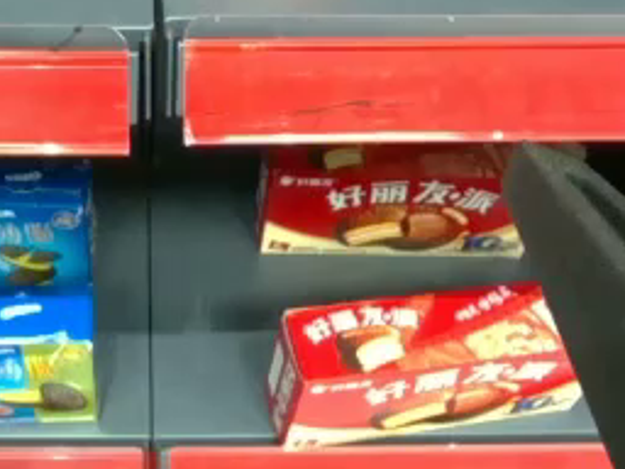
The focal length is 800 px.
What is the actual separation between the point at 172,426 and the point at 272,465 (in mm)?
82

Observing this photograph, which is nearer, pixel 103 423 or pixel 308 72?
pixel 308 72

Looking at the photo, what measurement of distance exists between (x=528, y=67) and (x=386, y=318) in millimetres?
286

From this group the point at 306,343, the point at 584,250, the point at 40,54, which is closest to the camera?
the point at 584,250

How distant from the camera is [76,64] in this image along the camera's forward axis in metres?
0.273

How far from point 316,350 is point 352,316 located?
3.6cm

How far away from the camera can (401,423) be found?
617 mm

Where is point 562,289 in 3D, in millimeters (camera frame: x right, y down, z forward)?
(33, 7, 119)

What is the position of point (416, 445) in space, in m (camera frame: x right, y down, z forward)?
(0.073, 0.158, 0.640)

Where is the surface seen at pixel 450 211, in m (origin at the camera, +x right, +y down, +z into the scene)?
(0.109, -0.020, 0.703)

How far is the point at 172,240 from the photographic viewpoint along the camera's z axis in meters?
0.700

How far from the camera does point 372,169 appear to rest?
65.4 centimetres

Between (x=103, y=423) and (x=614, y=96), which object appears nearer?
(x=614, y=96)

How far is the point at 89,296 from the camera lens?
1.631 ft

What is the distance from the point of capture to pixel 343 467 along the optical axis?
640mm

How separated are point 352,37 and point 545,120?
0.081m

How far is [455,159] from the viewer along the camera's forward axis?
66.0 centimetres

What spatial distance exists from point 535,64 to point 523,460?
0.431 meters

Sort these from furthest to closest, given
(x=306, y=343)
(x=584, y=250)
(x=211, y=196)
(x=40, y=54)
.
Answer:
1. (x=211, y=196)
2. (x=306, y=343)
3. (x=40, y=54)
4. (x=584, y=250)

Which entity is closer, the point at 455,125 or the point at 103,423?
the point at 455,125

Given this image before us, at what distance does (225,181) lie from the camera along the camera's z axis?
74.3 centimetres

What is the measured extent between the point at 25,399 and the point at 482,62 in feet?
1.321

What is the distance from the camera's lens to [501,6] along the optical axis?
305 millimetres
